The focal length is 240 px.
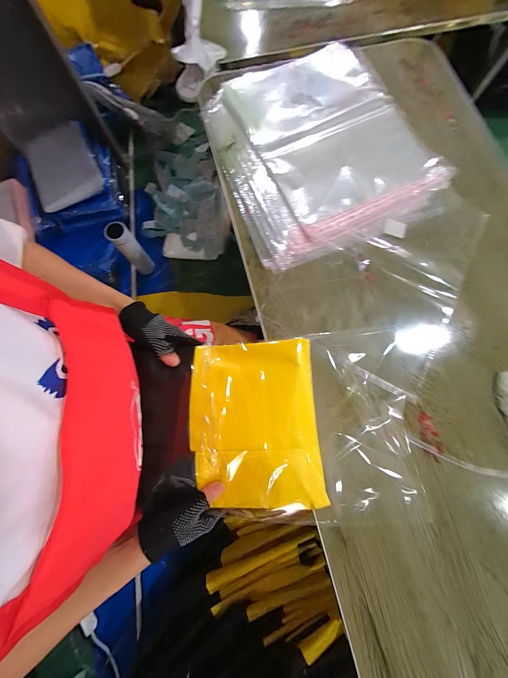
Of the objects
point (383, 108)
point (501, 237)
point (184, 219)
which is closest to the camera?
point (501, 237)

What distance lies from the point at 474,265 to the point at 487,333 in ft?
0.443

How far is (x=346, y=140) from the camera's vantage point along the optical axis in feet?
1.676

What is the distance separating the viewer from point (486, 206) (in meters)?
0.471

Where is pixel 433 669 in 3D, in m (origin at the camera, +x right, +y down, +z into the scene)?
(0.242, 0.445, 0.323)

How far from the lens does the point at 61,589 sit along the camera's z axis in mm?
192

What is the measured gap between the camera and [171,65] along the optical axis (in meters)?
0.974

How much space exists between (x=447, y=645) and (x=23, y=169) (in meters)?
1.513

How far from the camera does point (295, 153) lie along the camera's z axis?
1.641 ft

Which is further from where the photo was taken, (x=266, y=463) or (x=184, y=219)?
(x=184, y=219)

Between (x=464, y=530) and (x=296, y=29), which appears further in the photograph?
(x=296, y=29)

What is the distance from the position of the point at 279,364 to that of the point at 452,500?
336 mm

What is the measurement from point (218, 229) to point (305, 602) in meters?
1.163

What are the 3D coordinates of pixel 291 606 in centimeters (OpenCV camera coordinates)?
(8.5, 60.5, 54.3)

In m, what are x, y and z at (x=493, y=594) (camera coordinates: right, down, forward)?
(0.342, 0.365, 0.343)

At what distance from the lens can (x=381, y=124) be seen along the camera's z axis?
0.518 m

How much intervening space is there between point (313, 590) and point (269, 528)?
0.497ft

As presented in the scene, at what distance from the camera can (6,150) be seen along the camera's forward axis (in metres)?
0.813

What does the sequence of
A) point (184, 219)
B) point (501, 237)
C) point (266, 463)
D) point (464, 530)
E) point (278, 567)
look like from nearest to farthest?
point (266, 463), point (464, 530), point (501, 237), point (278, 567), point (184, 219)

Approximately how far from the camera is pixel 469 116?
511 mm

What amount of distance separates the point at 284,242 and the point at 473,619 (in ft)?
2.078

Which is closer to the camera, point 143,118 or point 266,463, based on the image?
point 266,463

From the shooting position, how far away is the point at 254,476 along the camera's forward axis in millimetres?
321
